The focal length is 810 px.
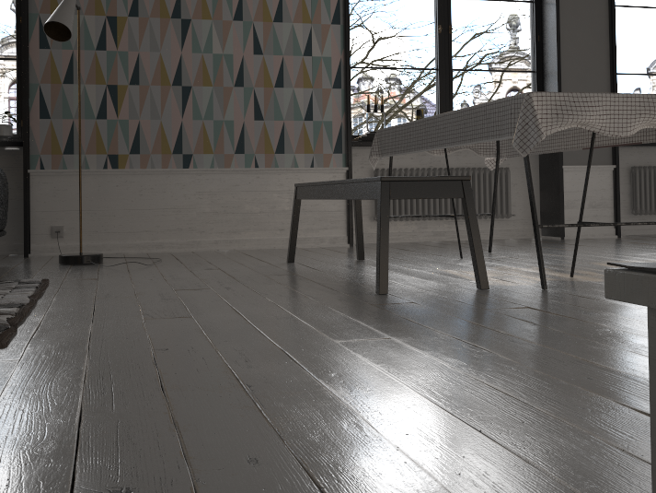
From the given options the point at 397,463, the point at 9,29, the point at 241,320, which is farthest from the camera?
the point at 9,29

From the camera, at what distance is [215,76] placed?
585 cm

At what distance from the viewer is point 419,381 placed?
1.72 metres

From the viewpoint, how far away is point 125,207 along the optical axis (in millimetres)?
5735

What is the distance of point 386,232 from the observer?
3.19m

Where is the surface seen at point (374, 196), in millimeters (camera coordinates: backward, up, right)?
(-3283, 201, 189)

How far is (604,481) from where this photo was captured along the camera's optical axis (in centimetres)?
112

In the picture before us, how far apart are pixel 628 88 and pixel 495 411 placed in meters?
44.2

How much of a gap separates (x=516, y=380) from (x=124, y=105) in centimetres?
457

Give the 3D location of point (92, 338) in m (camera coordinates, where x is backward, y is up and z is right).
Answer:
(-2.28, -0.25, -0.65)

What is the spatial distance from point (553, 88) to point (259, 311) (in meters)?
4.63

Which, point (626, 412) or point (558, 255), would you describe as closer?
point (626, 412)

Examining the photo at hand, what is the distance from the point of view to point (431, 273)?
3987 millimetres

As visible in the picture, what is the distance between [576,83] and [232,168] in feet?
9.60

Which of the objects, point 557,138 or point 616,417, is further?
point 557,138

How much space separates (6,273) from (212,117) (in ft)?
6.73

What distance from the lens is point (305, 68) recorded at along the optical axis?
602 cm

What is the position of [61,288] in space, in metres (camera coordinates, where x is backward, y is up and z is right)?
(-3.54, -0.18, -1.16)

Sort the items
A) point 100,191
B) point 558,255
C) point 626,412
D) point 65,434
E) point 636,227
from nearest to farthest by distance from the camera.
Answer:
point 65,434 < point 626,412 < point 558,255 < point 100,191 < point 636,227

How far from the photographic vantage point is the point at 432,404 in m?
1.53

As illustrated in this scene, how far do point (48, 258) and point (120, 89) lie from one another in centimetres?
128

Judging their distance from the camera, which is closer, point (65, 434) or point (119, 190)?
point (65, 434)

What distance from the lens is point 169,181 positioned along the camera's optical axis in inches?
229
